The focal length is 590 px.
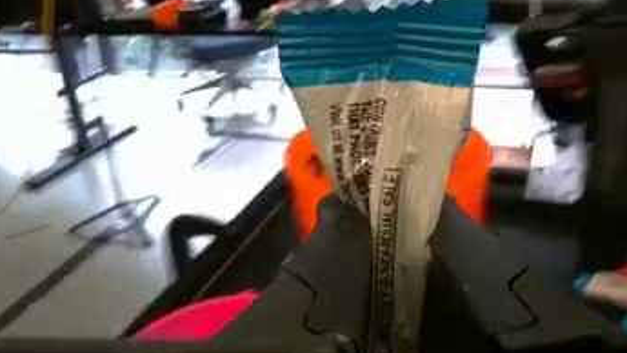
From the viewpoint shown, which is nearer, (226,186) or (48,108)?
(226,186)

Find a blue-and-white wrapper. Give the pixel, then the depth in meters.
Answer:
(388, 142), 0.090 meters

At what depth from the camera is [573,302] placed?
0.227ft

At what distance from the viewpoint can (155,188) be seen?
267.0cm

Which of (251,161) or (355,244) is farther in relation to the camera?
(251,161)

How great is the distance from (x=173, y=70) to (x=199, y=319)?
3697mm

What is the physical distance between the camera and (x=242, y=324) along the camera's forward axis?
65 millimetres

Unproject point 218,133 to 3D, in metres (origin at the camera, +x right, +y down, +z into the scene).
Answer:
(-0.511, -0.233, 3.177)

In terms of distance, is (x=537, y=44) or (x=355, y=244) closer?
(x=355, y=244)

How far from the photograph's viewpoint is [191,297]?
0.55 metres

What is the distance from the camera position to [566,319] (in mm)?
65

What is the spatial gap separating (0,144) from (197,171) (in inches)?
50.15

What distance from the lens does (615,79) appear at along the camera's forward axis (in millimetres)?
231

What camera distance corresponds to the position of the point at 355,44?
9.3cm

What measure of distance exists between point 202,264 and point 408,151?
0.51 metres

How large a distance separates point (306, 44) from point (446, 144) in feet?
0.09

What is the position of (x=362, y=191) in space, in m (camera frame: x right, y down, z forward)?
(0.008, 0.002, 0.092)

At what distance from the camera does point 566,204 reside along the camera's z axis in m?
0.61
